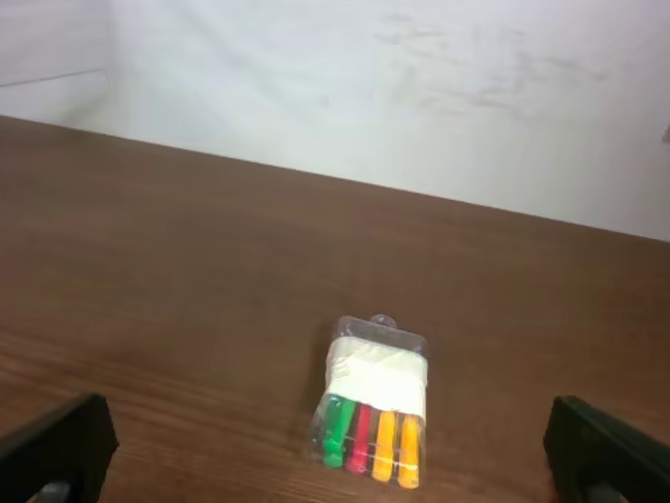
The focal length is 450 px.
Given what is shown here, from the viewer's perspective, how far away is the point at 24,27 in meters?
0.572

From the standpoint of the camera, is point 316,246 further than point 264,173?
No

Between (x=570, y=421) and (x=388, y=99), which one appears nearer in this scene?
(x=570, y=421)

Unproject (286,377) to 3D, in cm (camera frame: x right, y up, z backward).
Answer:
(-3.4, -8.8, -31.7)

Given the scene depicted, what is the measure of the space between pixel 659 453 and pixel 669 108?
59.9cm

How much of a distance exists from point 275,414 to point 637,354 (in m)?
0.322

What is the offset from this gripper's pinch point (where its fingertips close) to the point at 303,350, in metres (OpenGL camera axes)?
(-0.022, -0.040, -0.248)

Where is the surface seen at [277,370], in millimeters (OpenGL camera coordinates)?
(-41, -85, -322)

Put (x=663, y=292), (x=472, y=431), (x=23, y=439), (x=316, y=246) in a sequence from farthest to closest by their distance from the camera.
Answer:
1. (x=663, y=292)
2. (x=316, y=246)
3. (x=472, y=431)
4. (x=23, y=439)

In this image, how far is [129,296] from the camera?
1.185 ft

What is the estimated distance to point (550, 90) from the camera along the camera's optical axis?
1.741ft

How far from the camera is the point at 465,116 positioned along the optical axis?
0.561 meters

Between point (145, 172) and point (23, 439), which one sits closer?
point (23, 439)

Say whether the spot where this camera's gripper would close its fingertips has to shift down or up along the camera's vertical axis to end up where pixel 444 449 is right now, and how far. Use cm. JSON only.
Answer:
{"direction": "down", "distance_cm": 9.1}

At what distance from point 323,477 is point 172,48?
0.529m

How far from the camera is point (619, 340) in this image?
41.2cm

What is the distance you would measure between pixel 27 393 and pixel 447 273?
36.5cm

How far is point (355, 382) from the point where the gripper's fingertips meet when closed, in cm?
19.2

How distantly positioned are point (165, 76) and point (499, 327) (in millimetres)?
504

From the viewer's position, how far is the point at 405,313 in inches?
15.67

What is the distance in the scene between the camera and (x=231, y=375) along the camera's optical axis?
1.022 ft

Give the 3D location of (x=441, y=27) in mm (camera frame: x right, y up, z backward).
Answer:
(121, 253, -511)

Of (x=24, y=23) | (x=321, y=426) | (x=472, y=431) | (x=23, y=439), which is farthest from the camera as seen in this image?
(x=24, y=23)

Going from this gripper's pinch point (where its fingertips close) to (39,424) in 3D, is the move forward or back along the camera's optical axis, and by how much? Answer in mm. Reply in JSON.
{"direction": "back", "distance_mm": 20}

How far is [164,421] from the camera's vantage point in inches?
10.75

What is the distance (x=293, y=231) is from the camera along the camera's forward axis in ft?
1.600

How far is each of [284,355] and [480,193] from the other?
395 mm
